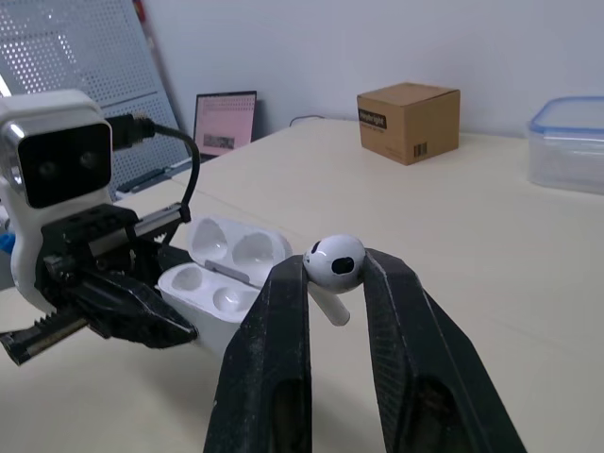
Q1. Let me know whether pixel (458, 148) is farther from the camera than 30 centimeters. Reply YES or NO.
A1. YES.

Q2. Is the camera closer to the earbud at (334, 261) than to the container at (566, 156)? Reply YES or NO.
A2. YES.

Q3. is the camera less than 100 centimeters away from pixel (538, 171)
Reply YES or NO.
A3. YES.

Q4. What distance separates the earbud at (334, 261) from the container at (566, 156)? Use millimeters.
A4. 430 millimeters.

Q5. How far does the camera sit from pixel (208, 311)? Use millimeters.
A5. 119 millimeters.

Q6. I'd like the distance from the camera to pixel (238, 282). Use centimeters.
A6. 13.3 centimeters.

